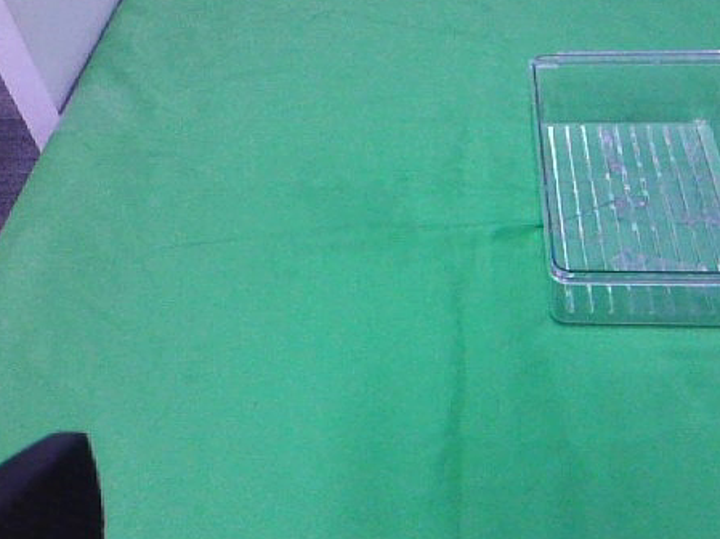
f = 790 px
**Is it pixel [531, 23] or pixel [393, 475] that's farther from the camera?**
Pixel [531, 23] sits farther back.

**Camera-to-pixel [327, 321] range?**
Estimated at 44.6 centimetres.

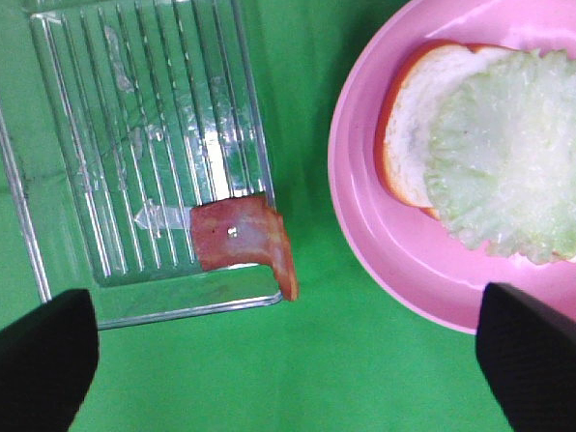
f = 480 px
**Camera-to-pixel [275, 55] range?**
Estimated at 27.8 centimetres.

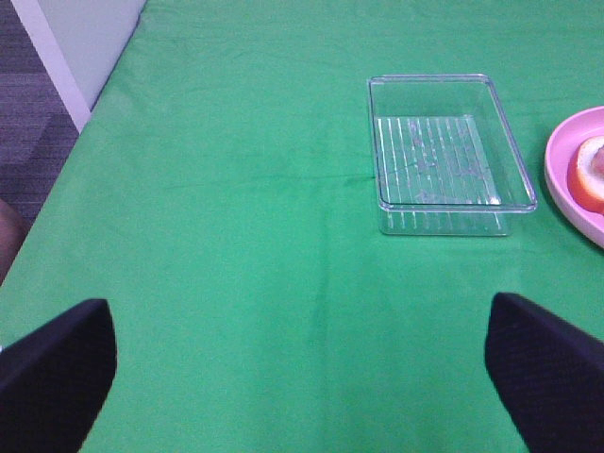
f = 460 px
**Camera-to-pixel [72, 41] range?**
Estimated at 53.9 centimetres.

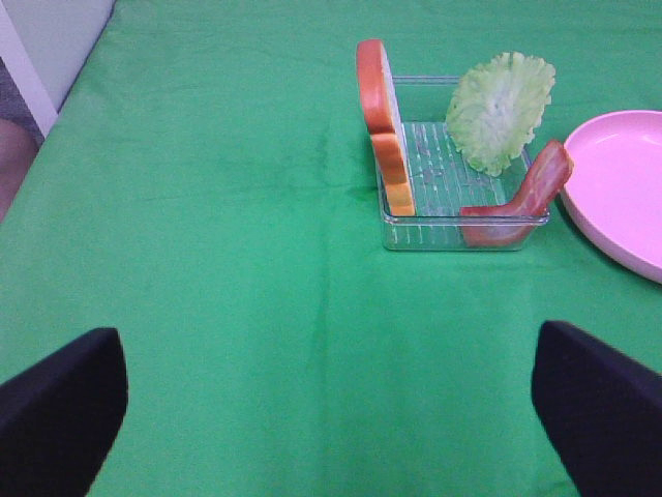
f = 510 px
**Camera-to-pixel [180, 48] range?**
Estimated at 62.6 centimetres.

